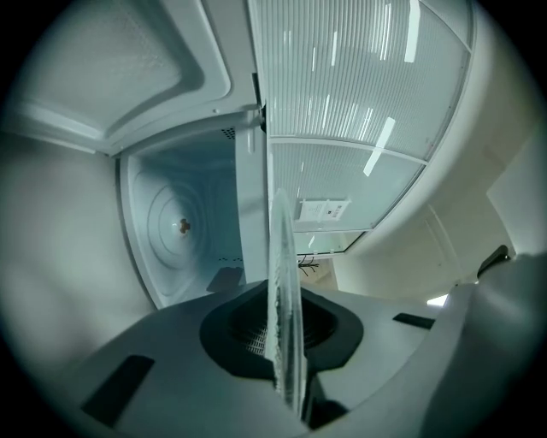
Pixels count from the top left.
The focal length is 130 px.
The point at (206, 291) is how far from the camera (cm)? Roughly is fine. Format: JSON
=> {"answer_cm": 24}
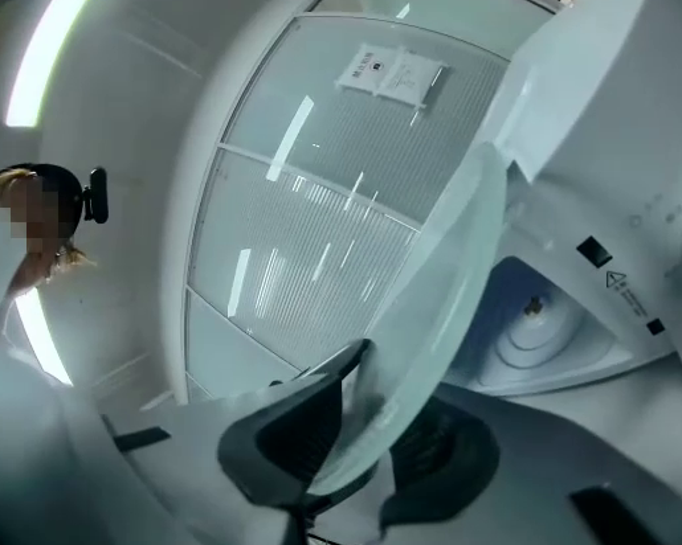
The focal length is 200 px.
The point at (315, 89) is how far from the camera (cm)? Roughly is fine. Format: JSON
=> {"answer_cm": 84}
